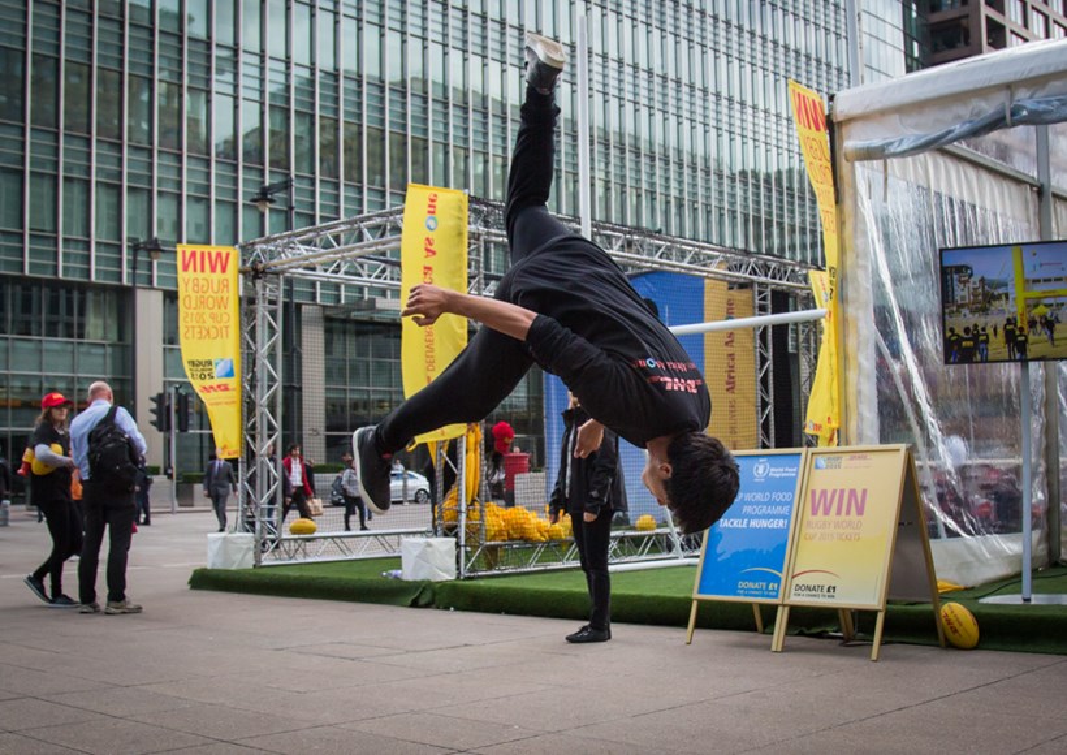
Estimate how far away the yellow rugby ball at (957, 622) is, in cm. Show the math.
Edges: (958, 602), (958, 648)
Actual size ~ 28.8 cm
Apparent size = 648 - 602 = 46 px
Focal length ~ 1150 px
Depth = focal length * actual size / apparent size = 1150 * 28.8 / 46 = 720.0 cm
